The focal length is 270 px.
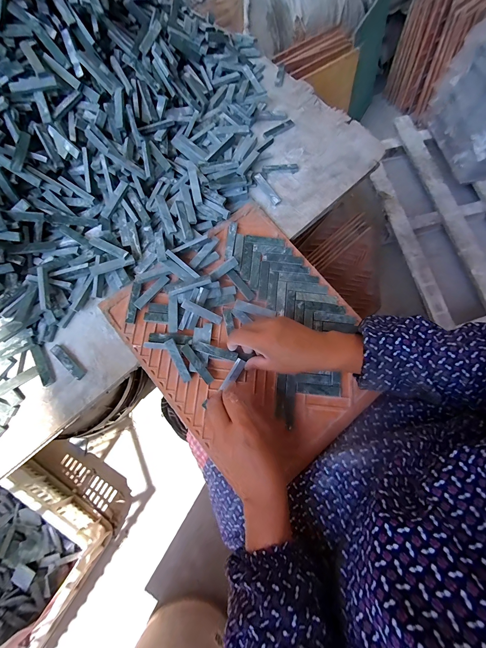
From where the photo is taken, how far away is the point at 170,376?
39.3 centimetres

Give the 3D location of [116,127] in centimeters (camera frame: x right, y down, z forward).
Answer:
(-19.9, -30.9, 43.1)

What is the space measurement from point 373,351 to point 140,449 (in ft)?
2.396

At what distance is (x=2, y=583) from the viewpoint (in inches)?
22.99

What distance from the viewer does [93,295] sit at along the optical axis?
409 mm

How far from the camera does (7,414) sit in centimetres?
36.0

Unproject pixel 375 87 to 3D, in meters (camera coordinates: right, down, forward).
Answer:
(0.522, -0.929, 1.079)

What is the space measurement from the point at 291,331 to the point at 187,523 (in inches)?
27.66

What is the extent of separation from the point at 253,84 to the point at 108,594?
1.155 meters

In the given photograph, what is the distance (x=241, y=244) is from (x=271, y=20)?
74.8 centimetres

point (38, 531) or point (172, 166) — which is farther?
point (38, 531)

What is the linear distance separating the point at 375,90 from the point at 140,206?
1210 millimetres

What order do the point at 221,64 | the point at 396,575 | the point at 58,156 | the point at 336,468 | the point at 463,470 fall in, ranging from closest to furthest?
the point at 396,575, the point at 463,470, the point at 336,468, the point at 58,156, the point at 221,64

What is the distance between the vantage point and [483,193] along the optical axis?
37.37 inches

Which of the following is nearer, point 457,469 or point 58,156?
point 457,469

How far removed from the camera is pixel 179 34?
47.4 centimetres

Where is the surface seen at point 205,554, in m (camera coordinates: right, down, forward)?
(-0.100, 0.605, 0.719)

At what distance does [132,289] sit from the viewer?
0.406 meters

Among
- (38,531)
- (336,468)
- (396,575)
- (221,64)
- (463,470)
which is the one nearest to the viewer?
(396,575)

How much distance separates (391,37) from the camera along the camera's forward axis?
3.288ft

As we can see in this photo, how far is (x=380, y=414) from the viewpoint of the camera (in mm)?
360

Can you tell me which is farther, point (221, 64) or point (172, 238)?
point (221, 64)

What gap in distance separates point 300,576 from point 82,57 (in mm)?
704
